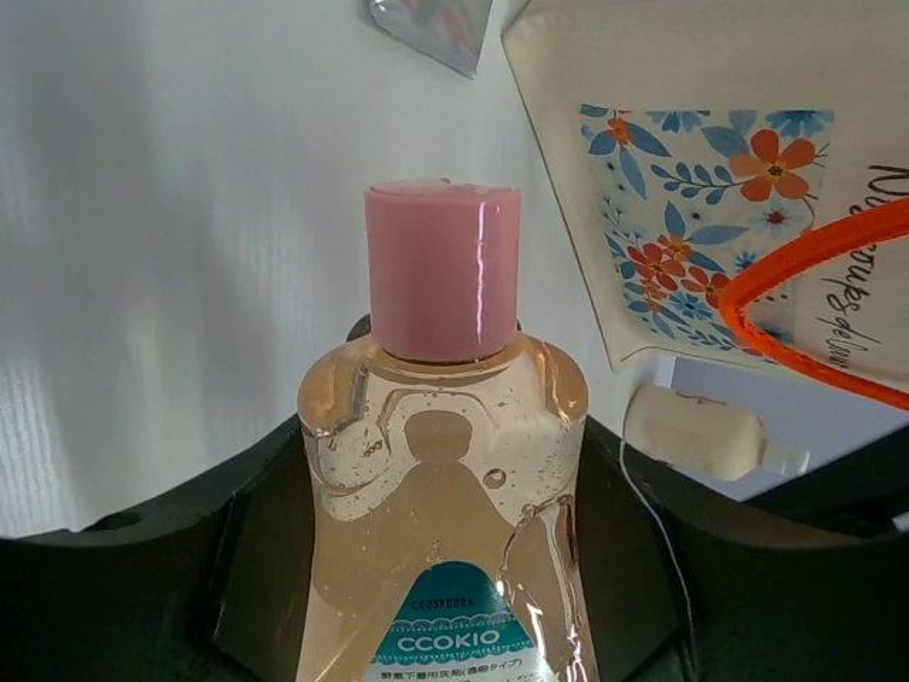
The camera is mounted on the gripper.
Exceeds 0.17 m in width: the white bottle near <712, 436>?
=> no
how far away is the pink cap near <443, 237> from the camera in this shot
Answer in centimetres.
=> Around 9.7 cm.
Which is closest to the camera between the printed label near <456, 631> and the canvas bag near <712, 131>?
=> The closer one is the printed label.
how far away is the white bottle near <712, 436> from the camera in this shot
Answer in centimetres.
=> It's about 54.5 cm away.
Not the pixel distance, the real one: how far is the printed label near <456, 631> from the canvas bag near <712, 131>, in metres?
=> It comes to 0.278 m.
